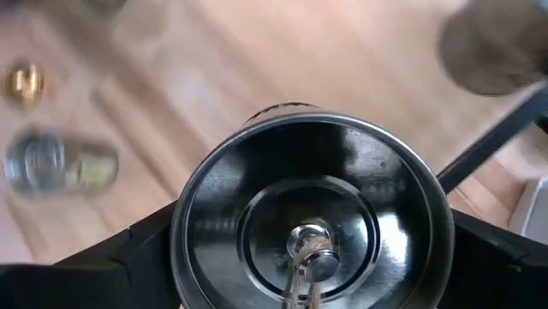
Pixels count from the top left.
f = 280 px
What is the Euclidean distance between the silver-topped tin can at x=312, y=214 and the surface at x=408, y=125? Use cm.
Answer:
The real-world distance between the silver-topped tin can at x=312, y=214 and the surface at x=408, y=125 is approximately 17 centimeters.
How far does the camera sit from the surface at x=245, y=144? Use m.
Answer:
From the viewpoint of this photo, the surface at x=245, y=144 is 0.08 meters away.
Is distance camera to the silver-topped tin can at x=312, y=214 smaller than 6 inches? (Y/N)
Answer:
Y
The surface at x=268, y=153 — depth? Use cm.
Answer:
The surface at x=268, y=153 is at a depth of 8 centimeters.
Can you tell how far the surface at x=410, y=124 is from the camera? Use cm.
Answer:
The surface at x=410, y=124 is at a depth of 22 centimeters.
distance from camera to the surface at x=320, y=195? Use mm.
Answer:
The distance between the lens and the surface at x=320, y=195 is 82 millimeters.
